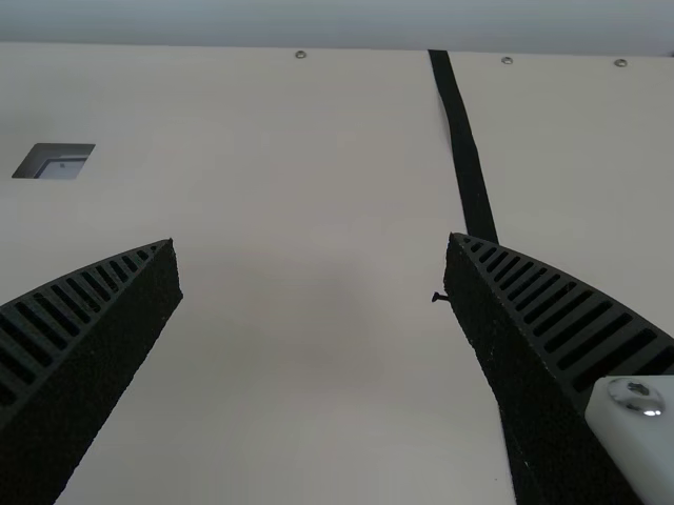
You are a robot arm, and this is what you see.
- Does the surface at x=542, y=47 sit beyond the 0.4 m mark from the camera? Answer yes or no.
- Yes.
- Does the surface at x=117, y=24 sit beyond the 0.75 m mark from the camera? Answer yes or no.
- No.
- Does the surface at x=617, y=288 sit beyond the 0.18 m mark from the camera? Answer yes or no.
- Yes.
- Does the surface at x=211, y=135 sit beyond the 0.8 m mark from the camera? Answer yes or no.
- No.
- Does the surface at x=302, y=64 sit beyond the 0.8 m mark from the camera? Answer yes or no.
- No.
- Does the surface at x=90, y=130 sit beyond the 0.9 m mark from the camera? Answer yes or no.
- No.
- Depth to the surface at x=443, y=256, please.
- 0.332 m.
